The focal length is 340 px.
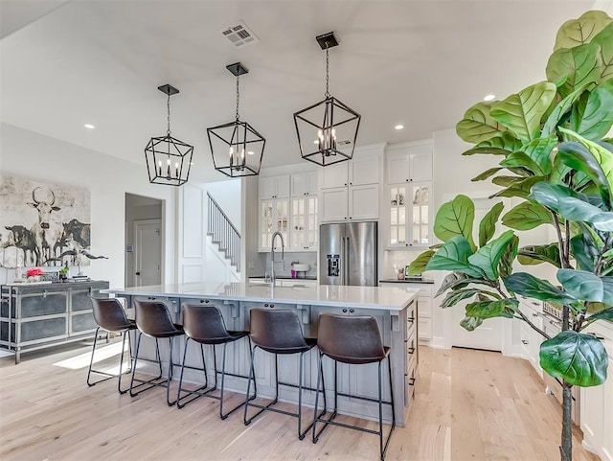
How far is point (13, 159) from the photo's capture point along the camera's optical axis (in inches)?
174

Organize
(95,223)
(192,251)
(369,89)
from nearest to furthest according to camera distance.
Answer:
(369,89), (95,223), (192,251)

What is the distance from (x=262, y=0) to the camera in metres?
2.22

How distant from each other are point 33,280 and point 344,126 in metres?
4.56

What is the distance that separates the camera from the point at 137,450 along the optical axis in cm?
220

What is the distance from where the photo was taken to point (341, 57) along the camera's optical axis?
2871 millimetres

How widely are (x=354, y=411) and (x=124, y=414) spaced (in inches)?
72.8

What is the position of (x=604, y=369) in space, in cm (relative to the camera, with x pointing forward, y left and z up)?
(86, -76, -35)

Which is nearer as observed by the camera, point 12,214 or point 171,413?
point 171,413

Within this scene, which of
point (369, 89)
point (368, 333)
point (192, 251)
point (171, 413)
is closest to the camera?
point (368, 333)

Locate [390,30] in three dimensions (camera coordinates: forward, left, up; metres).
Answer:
(2.52, -0.63, 1.50)

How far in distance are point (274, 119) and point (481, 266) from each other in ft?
12.0

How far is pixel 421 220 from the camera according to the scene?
16.5 feet

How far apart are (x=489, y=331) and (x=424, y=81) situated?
3.34 meters

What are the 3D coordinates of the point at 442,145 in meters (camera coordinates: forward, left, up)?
(4.76, -1.93, 1.21)

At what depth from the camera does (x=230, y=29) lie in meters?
2.50

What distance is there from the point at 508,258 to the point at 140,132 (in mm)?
4870

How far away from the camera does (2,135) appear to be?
4312 mm

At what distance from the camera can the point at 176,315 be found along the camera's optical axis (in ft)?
11.0

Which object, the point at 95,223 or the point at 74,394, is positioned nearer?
the point at 74,394

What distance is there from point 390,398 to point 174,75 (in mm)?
3362

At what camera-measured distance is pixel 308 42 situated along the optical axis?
2660mm

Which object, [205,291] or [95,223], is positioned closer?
[205,291]
